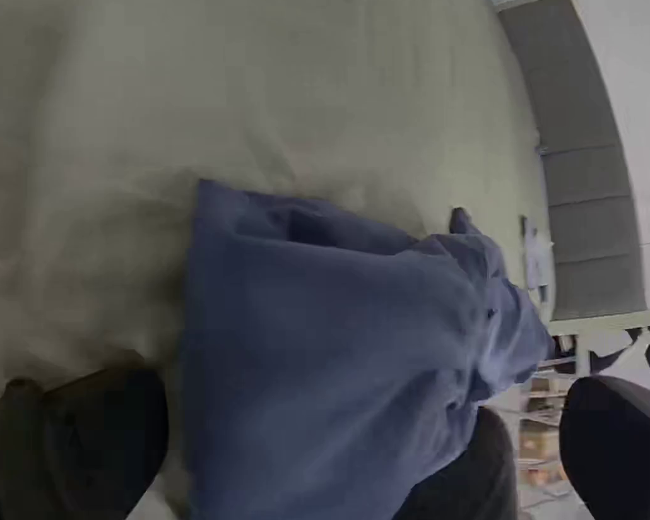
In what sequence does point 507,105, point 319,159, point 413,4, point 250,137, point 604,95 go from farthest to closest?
1. point 604,95
2. point 507,105
3. point 413,4
4. point 319,159
5. point 250,137

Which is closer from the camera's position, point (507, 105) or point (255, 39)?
point (255, 39)

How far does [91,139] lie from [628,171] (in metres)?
1.142

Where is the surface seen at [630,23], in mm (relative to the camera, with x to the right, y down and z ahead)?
(1356, -1022, 943)

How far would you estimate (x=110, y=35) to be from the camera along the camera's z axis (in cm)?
7.7

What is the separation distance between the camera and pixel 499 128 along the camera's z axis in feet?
1.769

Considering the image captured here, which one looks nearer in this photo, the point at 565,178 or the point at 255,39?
the point at 255,39

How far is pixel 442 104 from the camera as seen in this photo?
0.301 metres

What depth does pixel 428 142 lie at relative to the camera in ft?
0.861

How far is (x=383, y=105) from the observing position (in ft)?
0.666

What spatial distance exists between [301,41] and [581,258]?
98.1 centimetres

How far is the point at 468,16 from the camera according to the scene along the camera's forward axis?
496 millimetres

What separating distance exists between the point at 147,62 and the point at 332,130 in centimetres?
9.3

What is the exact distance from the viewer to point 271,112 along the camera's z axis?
13.0 cm

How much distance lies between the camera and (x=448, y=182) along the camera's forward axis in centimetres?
29.2

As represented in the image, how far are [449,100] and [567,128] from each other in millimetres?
815

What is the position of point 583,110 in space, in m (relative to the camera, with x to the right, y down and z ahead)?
(0.771, -0.429, 0.814)

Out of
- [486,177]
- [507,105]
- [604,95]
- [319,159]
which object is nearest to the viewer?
[319,159]

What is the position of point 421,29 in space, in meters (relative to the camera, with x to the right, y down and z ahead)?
(0.088, -0.215, 0.280)

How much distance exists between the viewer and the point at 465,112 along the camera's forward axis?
36.9cm

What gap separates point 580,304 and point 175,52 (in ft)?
3.438

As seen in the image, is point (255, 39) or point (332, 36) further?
point (332, 36)

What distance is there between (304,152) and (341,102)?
0.045 m
